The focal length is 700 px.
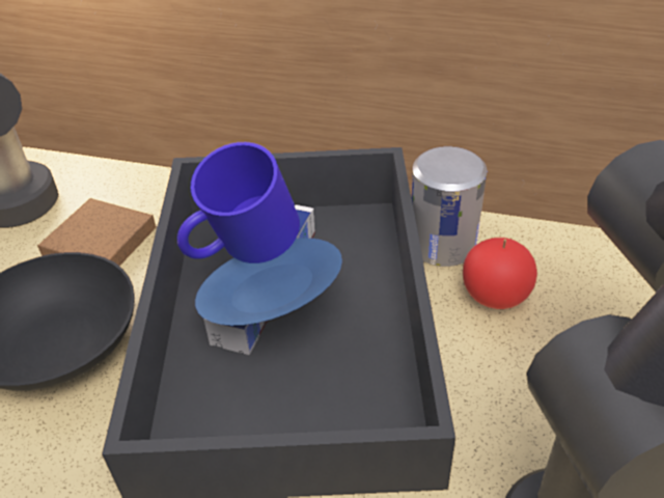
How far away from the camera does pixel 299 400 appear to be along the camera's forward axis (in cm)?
62.6

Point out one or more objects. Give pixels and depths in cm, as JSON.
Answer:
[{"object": "box", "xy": [101, 231], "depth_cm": 78.5}, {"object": "plate", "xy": [269, 284], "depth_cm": 66.0}, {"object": "mug", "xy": [237, 190], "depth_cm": 71.3}, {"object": "bowl", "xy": [60, 317], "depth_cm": 71.1}]

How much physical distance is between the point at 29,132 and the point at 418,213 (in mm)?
927

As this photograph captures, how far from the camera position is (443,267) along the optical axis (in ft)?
2.465

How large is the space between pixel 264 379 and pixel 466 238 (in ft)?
0.836

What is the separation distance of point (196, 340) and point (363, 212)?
257mm

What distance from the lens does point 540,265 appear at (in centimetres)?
74.8

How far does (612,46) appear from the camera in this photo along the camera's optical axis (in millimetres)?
928

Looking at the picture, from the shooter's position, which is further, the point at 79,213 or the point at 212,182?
the point at 79,213

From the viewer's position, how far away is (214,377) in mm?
649

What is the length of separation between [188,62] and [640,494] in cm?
95.5

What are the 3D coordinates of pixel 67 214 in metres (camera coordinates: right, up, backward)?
(-0.320, 0.042, -0.844)

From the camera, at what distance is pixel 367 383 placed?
2.091ft

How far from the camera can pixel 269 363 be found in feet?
2.160

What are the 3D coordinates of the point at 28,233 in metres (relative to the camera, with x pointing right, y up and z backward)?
(-0.357, 0.018, -0.819)

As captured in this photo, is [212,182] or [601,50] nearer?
[212,182]

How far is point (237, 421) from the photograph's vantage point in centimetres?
61.2

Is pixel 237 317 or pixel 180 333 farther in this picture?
pixel 180 333
